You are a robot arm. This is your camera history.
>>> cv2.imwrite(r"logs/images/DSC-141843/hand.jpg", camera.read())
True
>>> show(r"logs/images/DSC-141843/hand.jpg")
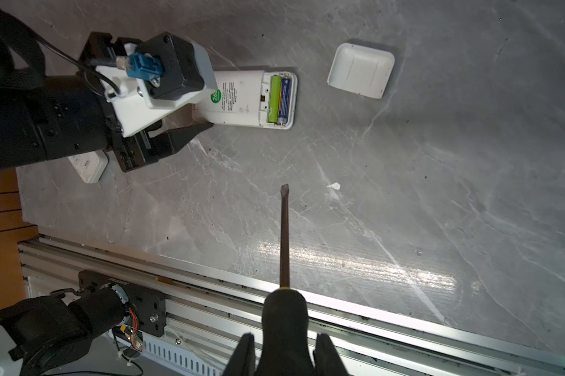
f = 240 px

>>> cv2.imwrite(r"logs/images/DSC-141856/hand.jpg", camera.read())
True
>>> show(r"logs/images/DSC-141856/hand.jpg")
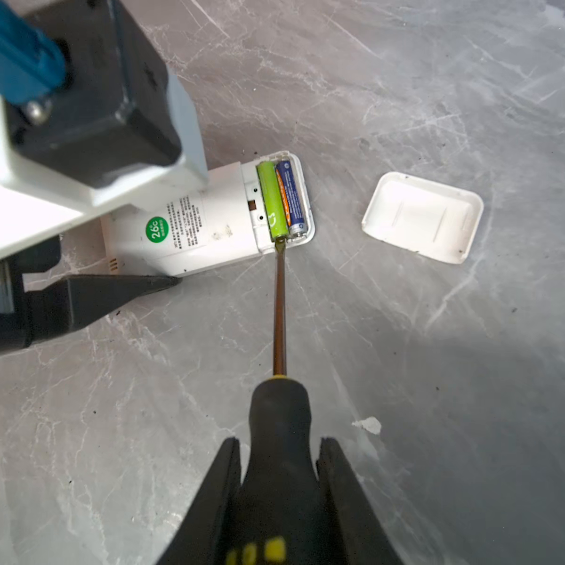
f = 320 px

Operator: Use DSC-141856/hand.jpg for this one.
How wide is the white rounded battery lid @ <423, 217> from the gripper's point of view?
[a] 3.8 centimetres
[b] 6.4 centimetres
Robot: [a] 3.8 centimetres
